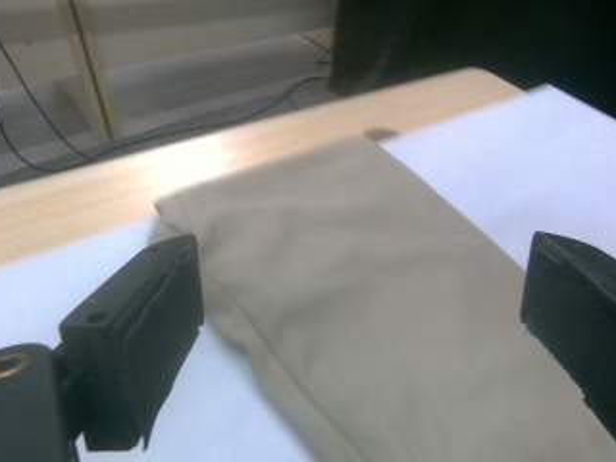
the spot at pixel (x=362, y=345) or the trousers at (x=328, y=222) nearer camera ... spot at pixel (x=362, y=345)
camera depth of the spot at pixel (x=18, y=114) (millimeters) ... 1499
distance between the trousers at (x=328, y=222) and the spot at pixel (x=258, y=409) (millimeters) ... 139
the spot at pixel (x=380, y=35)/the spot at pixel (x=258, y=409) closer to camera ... spot at pixel (x=258, y=409)
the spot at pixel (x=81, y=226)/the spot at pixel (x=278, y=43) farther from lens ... spot at pixel (x=278, y=43)
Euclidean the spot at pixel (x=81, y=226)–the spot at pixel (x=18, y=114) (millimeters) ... 1527
